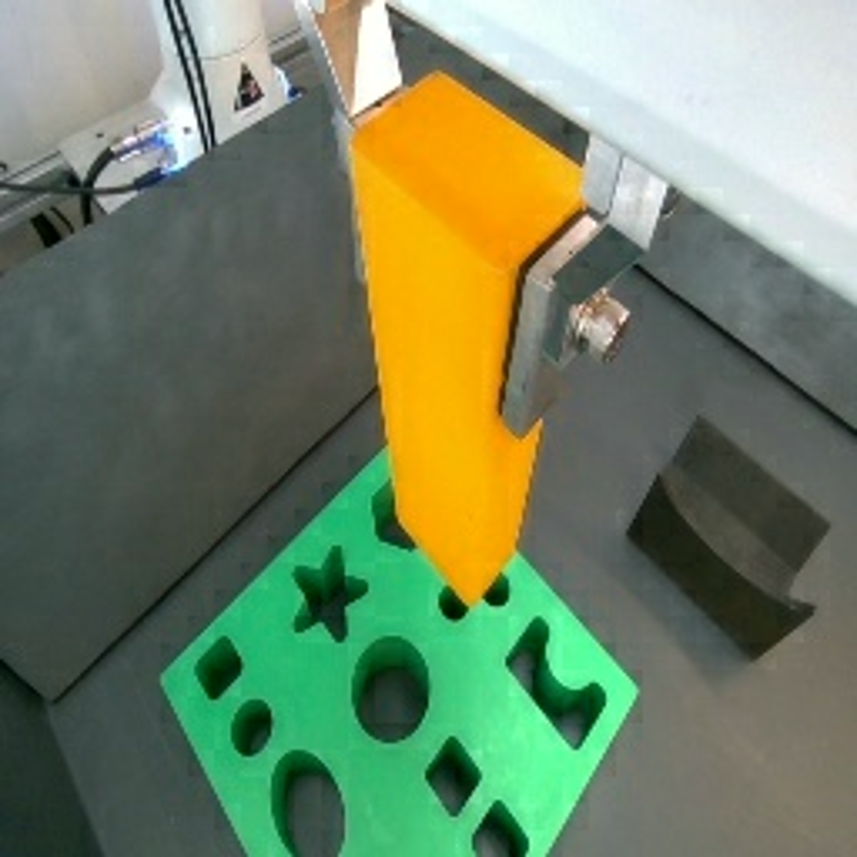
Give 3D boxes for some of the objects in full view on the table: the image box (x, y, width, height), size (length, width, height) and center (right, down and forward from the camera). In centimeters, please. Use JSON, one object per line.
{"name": "black curved block", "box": [629, 418, 201, 238], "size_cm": [11.8, 11.0, 6.2], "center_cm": [25.0, 5.8, 43.1]}

